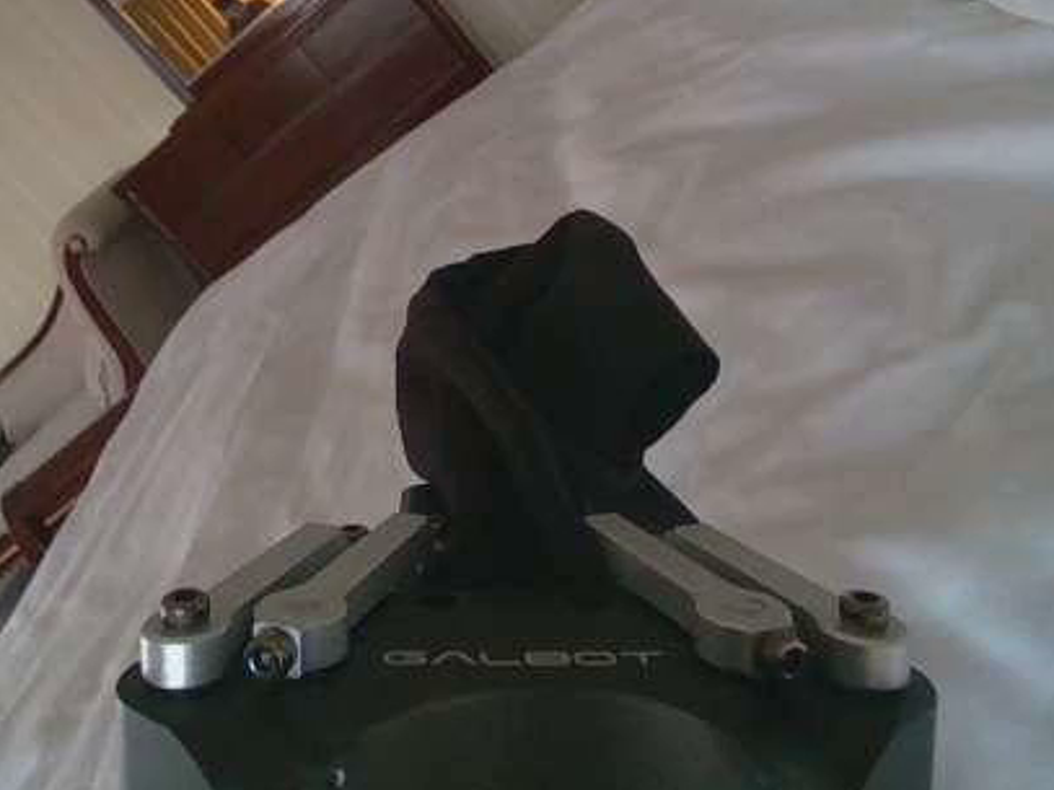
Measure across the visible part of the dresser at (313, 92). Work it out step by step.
Real span: about 115.2 cm
Edge pixels: (149, 217), (436, 0)
Apparent span = sqrt((436 - 149)^2 + (217 - 0)^2) = 360 px
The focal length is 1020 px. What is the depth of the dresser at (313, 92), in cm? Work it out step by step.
Depth = focal length * real span / apparent span = 1020 * 115.2 / 360 = 326.4 cm
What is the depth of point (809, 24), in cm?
74.2
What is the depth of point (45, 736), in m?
0.692
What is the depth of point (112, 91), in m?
3.600
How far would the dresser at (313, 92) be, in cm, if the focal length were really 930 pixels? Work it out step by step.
Depth = focal length * real span / apparent span = 930 * 115.2 / 360 = 297.6 cm
